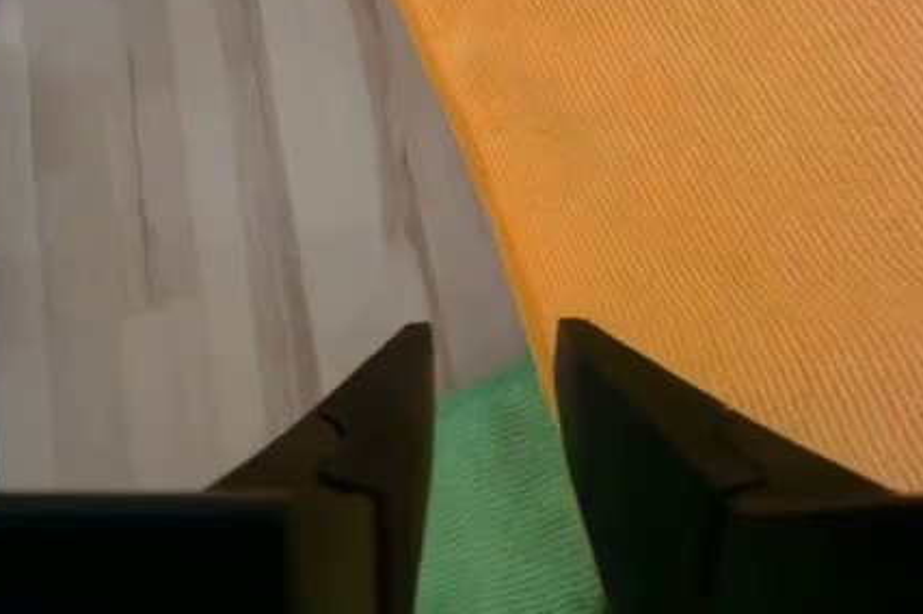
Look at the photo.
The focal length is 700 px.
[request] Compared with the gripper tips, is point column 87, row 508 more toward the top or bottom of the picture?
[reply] Bottom
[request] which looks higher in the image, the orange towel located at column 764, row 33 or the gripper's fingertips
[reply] The orange towel located at column 764, row 33
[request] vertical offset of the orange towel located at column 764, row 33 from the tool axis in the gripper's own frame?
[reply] 1.6 in up
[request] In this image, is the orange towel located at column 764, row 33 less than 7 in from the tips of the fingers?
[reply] Yes
